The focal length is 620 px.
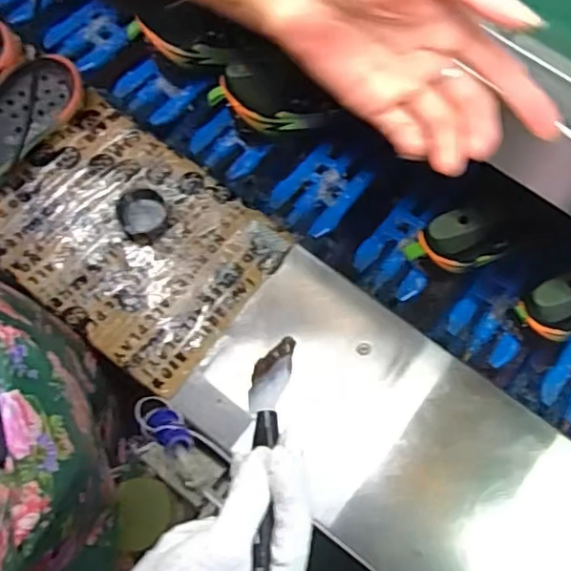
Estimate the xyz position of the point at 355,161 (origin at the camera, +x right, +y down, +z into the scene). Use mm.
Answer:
(99, -173, 848)

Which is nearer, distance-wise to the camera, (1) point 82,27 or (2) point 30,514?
(2) point 30,514

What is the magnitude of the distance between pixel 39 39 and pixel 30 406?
695mm

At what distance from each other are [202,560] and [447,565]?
1.092ft

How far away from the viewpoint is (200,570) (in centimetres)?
38.1

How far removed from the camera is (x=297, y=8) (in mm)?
292

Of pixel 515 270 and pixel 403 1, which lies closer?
pixel 403 1

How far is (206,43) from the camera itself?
819 mm

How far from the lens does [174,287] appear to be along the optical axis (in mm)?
753

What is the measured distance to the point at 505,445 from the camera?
655mm

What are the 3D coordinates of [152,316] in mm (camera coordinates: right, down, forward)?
(-149, 34, 744)

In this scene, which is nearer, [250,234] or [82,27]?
[250,234]

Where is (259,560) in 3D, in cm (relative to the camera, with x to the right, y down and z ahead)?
(-1.4, 16.8, 39.3)

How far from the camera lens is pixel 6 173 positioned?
81.0 cm

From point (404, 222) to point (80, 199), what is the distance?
405mm

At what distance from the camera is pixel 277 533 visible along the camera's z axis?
1.312ft

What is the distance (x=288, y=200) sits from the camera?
0.818 m

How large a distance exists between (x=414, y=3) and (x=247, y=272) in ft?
1.615

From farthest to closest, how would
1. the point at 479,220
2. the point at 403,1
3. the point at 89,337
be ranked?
the point at 89,337 → the point at 479,220 → the point at 403,1

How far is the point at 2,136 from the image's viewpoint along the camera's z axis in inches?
31.58

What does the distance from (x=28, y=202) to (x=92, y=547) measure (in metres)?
0.416

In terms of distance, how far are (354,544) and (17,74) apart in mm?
690

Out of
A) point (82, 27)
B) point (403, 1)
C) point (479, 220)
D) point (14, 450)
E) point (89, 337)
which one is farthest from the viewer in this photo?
point (82, 27)
